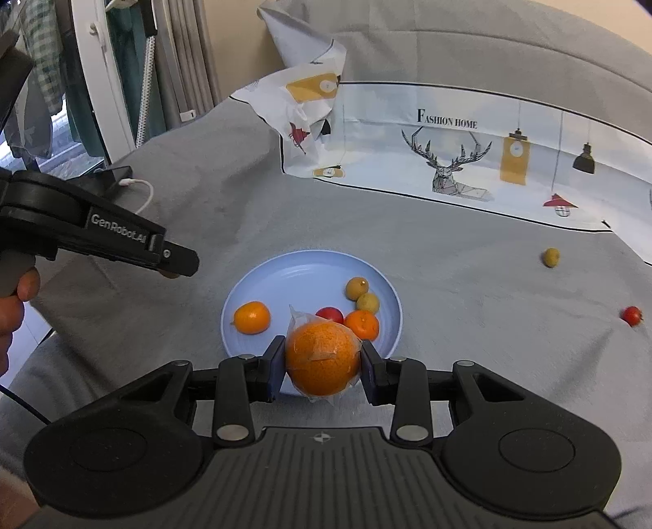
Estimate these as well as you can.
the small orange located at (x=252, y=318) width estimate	4 cm.
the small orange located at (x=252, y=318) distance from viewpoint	31 cm.
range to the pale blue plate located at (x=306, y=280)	37 cm.
